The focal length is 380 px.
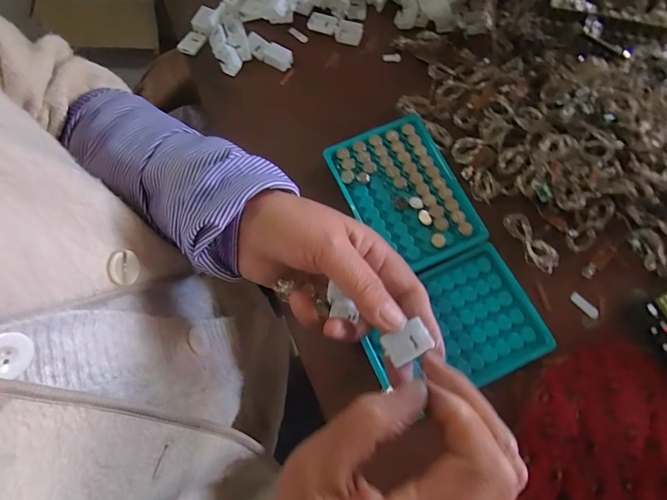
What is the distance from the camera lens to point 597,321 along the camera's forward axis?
12.28 inches

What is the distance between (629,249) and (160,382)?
37.8 cm

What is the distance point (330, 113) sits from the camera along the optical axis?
0.380 m

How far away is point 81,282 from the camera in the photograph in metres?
0.214

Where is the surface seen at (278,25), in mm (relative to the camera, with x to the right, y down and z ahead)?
(-59, -240, 407)

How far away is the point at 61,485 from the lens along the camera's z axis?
172 mm

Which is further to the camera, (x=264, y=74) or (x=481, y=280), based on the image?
(x=264, y=74)

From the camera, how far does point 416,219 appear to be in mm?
324

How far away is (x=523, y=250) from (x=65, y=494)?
344mm

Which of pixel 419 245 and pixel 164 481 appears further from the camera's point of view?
pixel 419 245

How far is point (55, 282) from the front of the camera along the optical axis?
0.201 metres

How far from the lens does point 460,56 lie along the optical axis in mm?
385

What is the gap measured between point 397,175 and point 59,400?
10.90 inches

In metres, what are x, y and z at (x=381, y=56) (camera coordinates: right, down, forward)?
(0.050, -0.202, 0.397)

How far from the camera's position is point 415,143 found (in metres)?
0.343

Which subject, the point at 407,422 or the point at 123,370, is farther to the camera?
the point at 123,370

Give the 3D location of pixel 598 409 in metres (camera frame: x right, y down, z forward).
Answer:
(0.196, 0.118, 0.283)

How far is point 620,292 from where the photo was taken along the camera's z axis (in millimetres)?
313

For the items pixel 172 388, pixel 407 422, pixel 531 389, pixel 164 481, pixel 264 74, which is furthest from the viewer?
pixel 264 74

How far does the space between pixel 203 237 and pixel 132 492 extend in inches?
5.46

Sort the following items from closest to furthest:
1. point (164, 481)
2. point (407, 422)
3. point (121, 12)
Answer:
point (407, 422), point (164, 481), point (121, 12)

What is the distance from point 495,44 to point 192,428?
1.381ft

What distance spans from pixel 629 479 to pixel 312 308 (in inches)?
10.16
